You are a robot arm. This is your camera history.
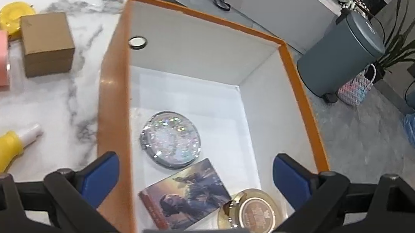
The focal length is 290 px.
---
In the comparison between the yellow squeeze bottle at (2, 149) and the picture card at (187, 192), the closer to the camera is the yellow squeeze bottle.
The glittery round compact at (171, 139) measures 7.1 cm across.
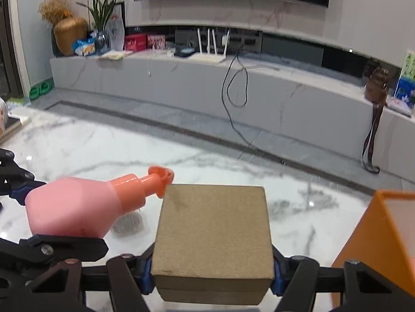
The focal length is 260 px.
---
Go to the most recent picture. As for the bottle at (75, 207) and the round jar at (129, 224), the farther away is the round jar.
